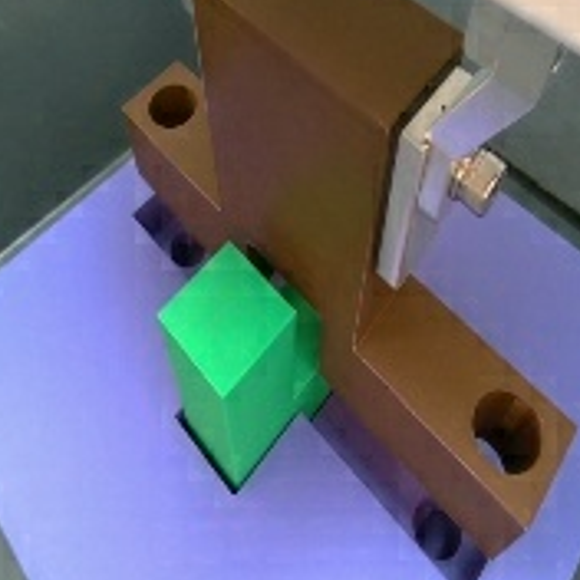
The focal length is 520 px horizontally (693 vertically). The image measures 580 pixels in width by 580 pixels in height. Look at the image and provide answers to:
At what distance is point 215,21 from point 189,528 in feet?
0.41

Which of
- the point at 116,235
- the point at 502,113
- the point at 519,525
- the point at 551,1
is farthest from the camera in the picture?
the point at 116,235

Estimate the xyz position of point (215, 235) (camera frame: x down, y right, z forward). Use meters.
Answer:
(-0.016, -0.029, 0.198)

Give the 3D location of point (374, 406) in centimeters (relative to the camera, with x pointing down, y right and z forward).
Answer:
(2.9, 2.8, 17.0)

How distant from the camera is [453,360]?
160 mm

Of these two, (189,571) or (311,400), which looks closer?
(189,571)

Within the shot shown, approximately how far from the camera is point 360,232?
125 millimetres

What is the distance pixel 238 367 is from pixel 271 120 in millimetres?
52

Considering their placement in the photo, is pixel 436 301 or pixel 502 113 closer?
pixel 502 113

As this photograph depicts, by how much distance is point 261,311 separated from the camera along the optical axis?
0.505 feet

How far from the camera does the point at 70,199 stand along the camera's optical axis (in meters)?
0.32

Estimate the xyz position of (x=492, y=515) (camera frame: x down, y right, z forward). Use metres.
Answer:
(0.048, 0.058, 0.147)

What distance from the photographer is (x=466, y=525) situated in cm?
16.3

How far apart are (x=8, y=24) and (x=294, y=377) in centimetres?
21.0

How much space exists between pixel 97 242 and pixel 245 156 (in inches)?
4.52

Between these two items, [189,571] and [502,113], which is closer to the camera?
[502,113]

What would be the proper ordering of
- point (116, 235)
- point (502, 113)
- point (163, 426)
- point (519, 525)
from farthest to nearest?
point (116, 235), point (163, 426), point (519, 525), point (502, 113)

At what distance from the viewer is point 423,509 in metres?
0.21

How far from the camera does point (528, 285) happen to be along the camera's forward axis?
0.744ft

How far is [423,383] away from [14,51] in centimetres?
24.8

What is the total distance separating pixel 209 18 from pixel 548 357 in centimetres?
16.8

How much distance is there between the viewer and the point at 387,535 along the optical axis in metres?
0.18

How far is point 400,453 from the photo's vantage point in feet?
0.57
